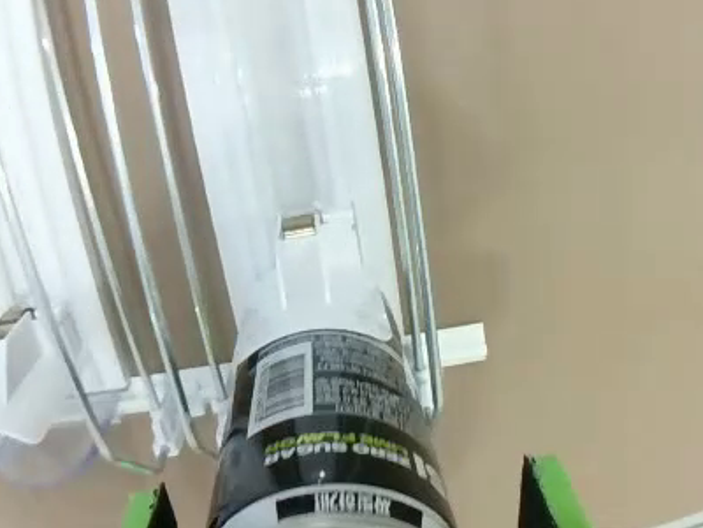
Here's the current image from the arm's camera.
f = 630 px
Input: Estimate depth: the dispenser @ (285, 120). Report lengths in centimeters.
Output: 22.1cm.
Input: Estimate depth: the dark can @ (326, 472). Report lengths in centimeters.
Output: 11.8cm.
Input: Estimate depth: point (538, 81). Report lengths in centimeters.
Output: 22.9cm.
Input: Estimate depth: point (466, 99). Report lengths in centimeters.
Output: 22.9cm.
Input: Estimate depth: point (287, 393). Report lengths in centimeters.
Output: 14.4cm.
